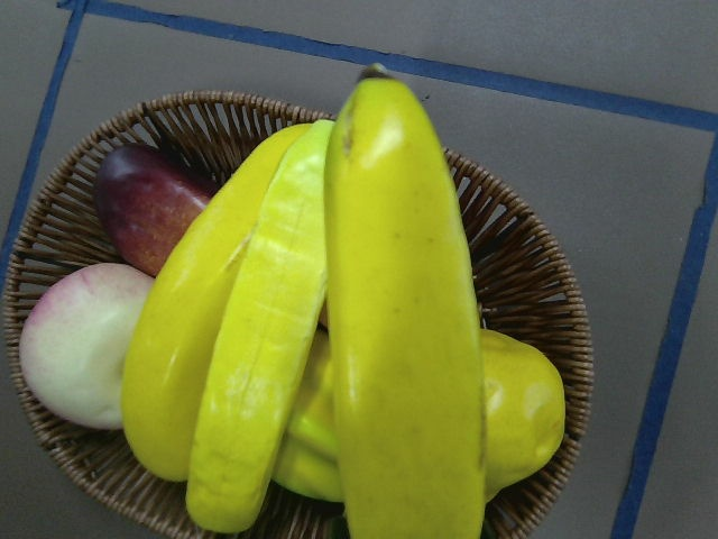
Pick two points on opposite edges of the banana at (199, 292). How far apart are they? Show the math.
Real size ~ 14.2 cm
Edge pixels: (140, 462), (246, 160)
Apparent size = sqrt((246 - 140)**2 + (462 - 160)**2) = 320 px
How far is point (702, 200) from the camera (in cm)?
27.2
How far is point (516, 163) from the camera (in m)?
0.289
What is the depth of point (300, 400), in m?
0.210
